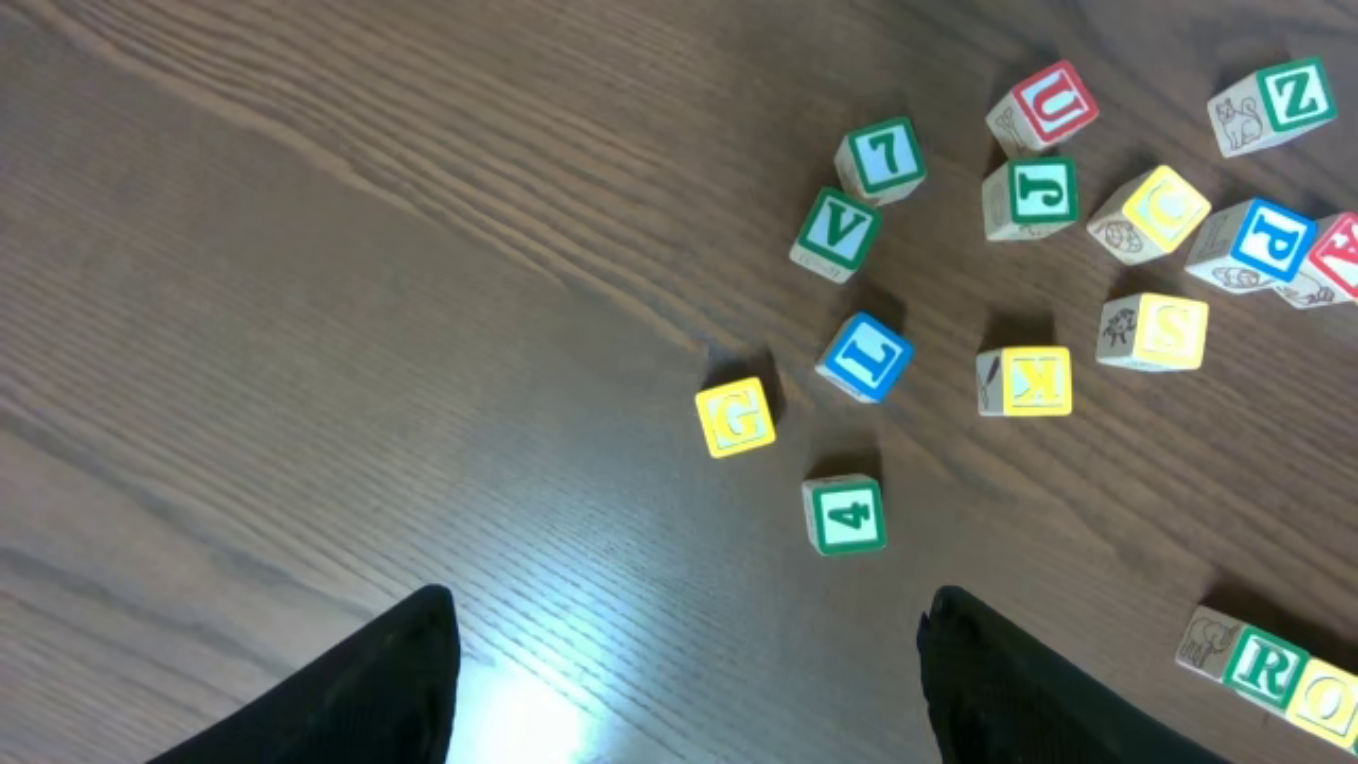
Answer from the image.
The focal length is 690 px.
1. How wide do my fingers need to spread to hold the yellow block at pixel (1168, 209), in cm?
Around 3 centimeters
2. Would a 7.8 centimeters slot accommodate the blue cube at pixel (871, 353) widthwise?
Yes
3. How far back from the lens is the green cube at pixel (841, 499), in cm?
Around 30 centimeters
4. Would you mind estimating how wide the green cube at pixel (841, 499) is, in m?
Around 0.03 meters
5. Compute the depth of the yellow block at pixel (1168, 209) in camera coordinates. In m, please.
Around 0.30 meters
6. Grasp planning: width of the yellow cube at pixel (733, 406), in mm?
Around 31 millimeters
